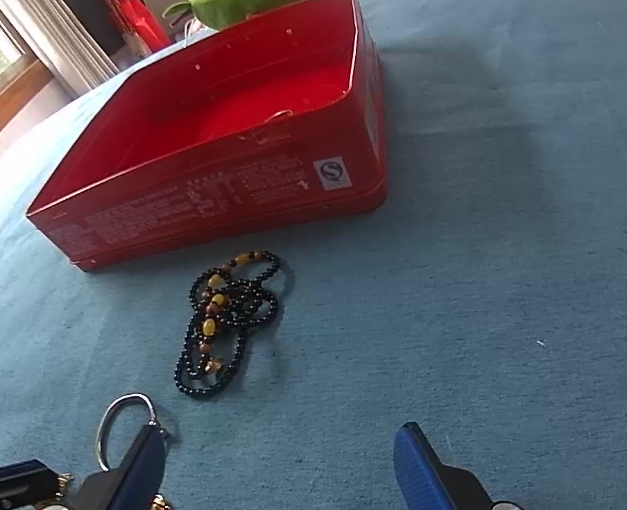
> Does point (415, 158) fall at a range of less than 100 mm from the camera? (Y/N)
N
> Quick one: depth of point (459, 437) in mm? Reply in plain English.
Roughly 142 mm.
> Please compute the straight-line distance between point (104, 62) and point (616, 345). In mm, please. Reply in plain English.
The distance is about 2404 mm.
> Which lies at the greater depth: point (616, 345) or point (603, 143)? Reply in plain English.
It would be point (603, 143).
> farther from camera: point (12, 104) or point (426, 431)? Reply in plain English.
point (12, 104)
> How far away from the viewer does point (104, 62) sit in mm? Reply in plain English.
Close to 1913 mm.
